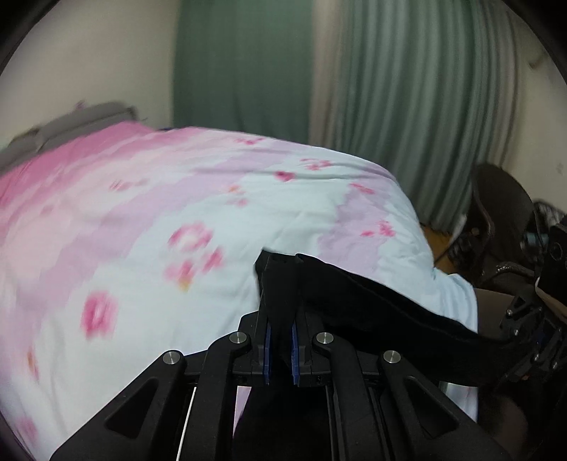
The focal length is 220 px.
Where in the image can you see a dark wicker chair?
[503,213]

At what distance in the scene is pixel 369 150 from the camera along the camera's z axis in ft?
4.936

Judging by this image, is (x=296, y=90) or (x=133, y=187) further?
(x=296, y=90)

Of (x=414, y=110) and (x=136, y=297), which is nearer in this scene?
(x=136, y=297)

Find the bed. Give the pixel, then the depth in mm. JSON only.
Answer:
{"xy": [142, 220], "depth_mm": 349}

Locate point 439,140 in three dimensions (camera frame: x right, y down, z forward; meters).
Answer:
(1.208, -0.761, 1.206)

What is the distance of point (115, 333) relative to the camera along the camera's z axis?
18.4 centimetres

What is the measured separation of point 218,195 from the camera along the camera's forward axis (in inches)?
18.38

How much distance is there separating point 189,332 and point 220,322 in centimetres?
4.2

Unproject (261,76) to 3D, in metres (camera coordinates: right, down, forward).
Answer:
(-0.157, -1.360, 1.426)

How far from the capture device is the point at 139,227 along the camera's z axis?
0.338 m

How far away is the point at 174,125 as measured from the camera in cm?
199.8

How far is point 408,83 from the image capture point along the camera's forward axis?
1083 mm

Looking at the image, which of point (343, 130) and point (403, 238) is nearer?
point (403, 238)

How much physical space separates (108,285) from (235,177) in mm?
427

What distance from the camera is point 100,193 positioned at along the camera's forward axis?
0.404 meters

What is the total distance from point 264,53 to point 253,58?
0.354 ft

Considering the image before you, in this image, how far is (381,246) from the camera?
16.69 inches

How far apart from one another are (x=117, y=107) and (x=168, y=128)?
2.730ft
